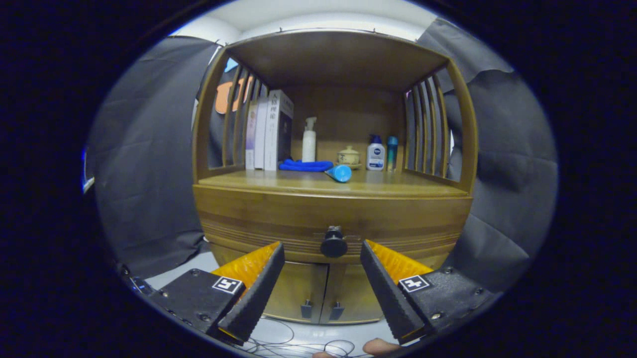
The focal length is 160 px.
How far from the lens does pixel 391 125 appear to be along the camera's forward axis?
52.7cm

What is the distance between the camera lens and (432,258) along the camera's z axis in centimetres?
23.8

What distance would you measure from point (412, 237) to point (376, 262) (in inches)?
6.99

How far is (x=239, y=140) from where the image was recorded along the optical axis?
38.8cm

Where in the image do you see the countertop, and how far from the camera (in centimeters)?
(398,187), 25.9 centimeters

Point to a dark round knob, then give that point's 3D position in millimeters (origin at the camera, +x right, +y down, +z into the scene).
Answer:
[333,242], at (12, 80, 172)

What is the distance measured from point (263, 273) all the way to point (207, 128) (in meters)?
0.321

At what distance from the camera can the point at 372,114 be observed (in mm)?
524

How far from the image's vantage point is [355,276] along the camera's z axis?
0.235 m

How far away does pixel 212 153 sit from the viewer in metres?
0.863

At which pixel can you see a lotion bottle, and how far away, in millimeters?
[375,153], 520 millimeters

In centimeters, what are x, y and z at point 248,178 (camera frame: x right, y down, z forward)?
(-14.7, -0.7, 29.3)

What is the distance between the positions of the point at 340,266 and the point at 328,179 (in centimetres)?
19.2

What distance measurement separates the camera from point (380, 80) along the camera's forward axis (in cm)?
41.5

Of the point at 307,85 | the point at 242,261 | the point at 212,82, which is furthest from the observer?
the point at 307,85

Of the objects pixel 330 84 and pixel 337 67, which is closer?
pixel 337 67

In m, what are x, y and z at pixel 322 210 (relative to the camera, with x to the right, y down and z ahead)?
(-0.001, 0.047, 0.227)

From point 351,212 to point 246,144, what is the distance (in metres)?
0.370

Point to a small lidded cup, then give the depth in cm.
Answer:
(348, 156), 48.7 cm

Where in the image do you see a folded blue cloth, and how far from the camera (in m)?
(304,165), 0.433 m

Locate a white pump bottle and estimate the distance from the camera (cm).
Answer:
(308, 140), 51.8 cm

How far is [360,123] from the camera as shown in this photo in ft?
1.754

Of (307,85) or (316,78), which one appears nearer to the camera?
(316,78)
